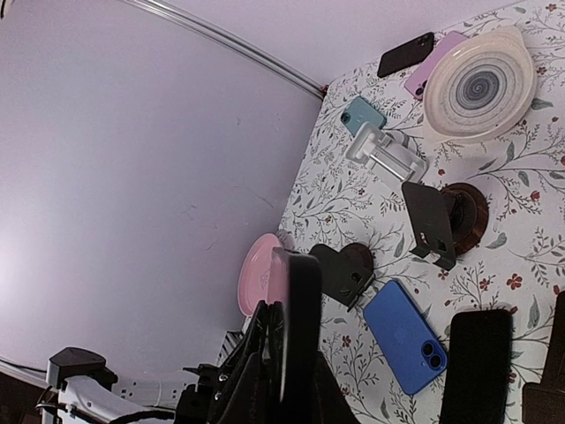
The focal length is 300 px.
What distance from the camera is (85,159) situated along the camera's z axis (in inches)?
23.40

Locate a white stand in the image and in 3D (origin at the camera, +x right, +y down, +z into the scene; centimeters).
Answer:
[384,150], at (14.6, -8.6, 41.4)

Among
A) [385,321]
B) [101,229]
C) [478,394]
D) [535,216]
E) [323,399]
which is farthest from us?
[101,229]

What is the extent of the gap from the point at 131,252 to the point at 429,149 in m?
0.66

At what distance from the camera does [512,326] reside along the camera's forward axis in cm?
22.0

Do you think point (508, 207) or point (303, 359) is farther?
point (508, 207)

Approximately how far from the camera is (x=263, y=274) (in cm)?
70.4

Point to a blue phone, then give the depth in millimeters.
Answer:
[406,336], 322 millimeters

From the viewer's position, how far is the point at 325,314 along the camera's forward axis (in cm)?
47.7

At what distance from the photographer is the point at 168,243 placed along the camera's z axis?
27.48 inches

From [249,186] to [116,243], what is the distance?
1.213 ft

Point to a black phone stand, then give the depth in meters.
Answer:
(430, 221), 0.307 meters

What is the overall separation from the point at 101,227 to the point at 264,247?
1.324 ft

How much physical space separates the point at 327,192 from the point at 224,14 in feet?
1.67

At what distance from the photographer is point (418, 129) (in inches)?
17.21

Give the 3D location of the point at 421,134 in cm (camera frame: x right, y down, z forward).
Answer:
(21.5, -11.8, 42.7)

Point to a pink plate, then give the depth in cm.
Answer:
(256,274), 73.0 cm

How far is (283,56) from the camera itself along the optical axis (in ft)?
2.44

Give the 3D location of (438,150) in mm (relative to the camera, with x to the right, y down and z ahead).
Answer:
(222, -85, 388)

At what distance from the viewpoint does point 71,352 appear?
28.6 cm

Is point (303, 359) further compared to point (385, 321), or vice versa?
point (385, 321)
